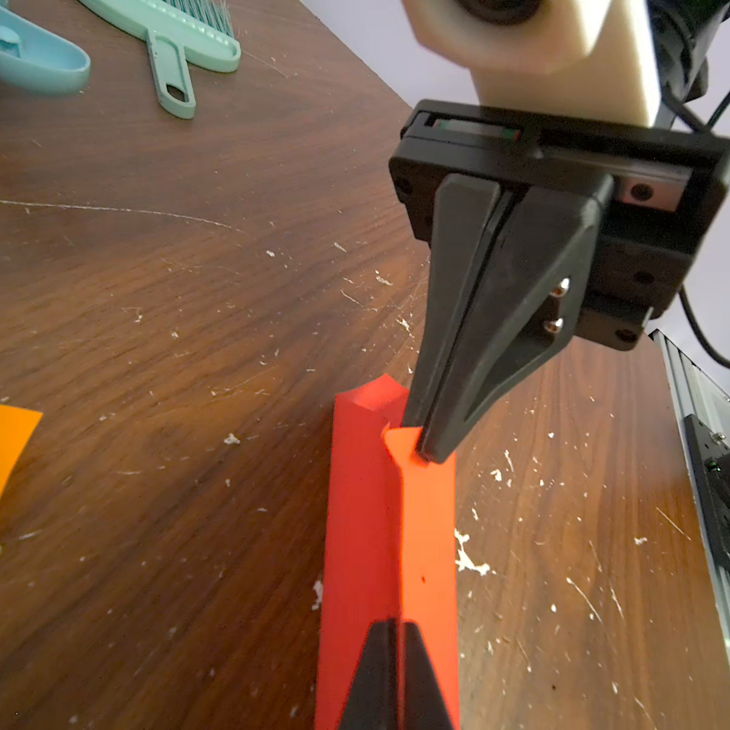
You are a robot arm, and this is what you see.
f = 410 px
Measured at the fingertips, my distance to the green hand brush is 40 cm.
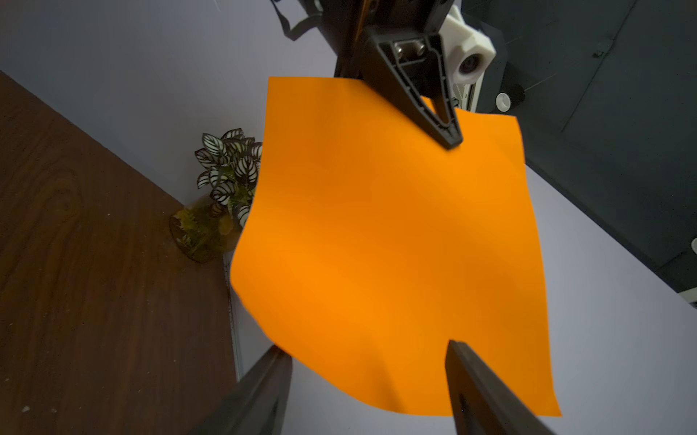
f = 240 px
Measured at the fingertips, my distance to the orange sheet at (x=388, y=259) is 6 cm.
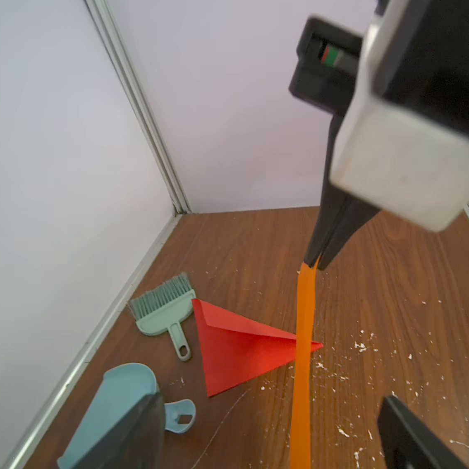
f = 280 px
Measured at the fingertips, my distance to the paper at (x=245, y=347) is 38 cm.
